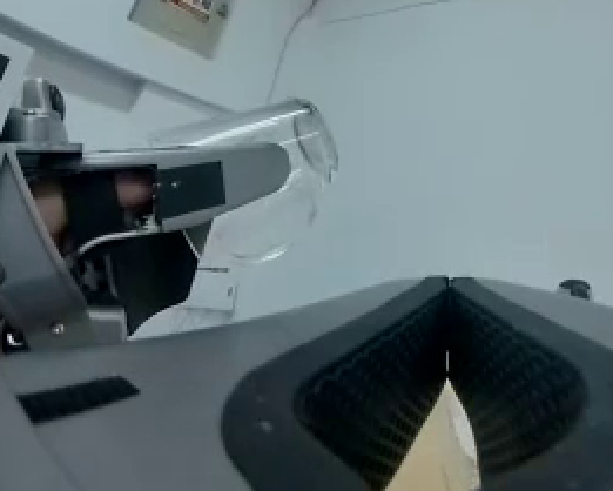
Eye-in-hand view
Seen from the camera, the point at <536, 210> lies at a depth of 106.4 centimetres.
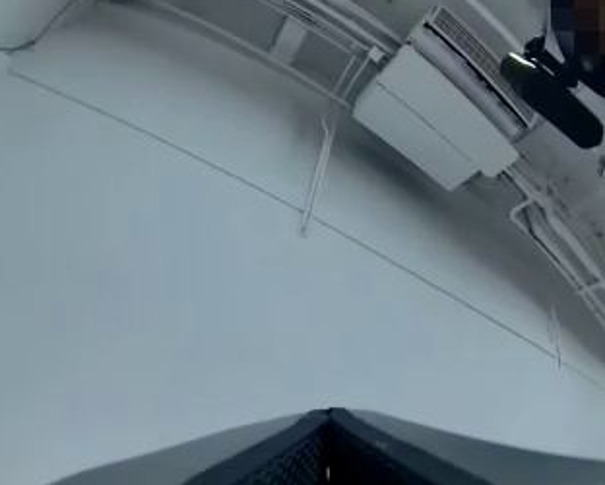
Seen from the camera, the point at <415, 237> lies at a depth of 167.1 centimetres.
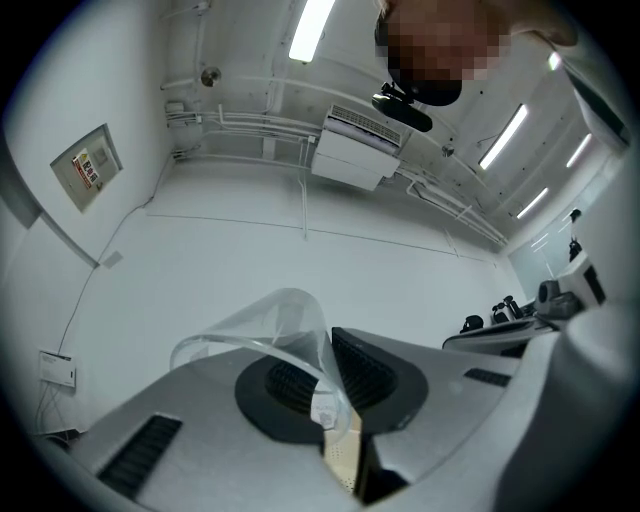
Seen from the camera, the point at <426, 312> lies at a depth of 129.9 centimetres.
